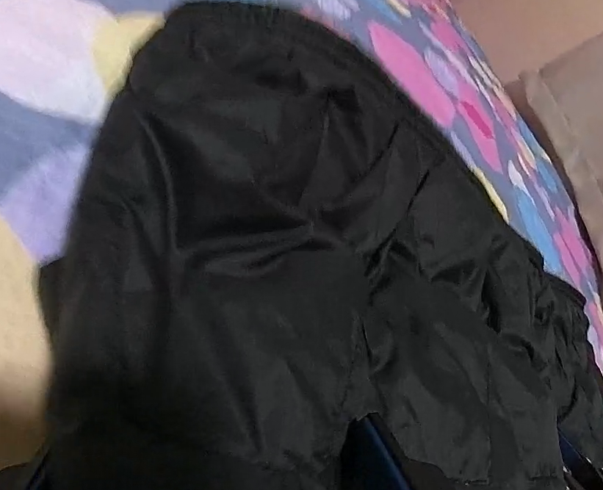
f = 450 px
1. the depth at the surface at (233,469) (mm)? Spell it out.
ninety-nine millimetres
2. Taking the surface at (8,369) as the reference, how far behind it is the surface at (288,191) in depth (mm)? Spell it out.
sixty-nine millimetres
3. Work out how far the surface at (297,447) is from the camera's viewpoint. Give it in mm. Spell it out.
one hundred nine millimetres
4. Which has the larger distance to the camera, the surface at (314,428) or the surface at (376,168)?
the surface at (376,168)
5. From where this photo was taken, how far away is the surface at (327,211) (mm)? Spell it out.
one hundred seventy-six millimetres
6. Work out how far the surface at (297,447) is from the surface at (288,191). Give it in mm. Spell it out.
ninety-three millimetres
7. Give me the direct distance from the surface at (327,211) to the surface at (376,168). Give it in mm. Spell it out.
forty millimetres
